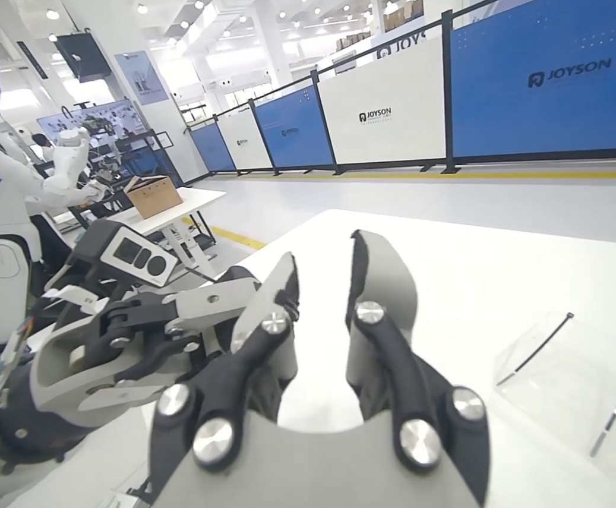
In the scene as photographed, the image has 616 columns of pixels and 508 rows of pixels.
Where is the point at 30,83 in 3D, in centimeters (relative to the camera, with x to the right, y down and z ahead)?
(-419.6, -258.5, 433.3)

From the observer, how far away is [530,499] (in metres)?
0.181

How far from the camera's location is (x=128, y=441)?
1126 mm

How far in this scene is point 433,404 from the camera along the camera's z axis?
6.3 cm

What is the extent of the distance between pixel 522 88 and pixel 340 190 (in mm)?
1568

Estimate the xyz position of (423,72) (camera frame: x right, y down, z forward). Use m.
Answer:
(0.936, -1.452, 2.105)

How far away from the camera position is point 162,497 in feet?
0.161

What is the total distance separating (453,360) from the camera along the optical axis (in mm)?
286

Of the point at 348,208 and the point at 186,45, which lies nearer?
the point at 348,208

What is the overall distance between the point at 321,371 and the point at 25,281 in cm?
174.9

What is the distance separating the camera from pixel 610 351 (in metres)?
0.240

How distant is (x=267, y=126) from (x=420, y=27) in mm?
2323

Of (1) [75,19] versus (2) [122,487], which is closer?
(2) [122,487]

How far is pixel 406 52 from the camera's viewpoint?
2123 millimetres

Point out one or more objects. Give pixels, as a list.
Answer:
- clear bag (572, 398)

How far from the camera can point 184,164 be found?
5.257 m

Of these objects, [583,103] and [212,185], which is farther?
[212,185]

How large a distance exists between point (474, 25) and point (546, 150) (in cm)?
97.9
